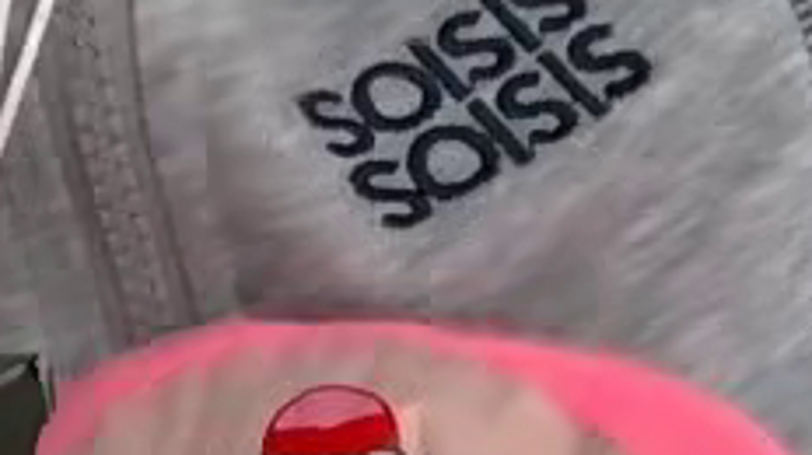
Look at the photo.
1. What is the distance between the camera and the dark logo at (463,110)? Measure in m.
0.154
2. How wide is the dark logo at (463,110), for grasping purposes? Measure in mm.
19
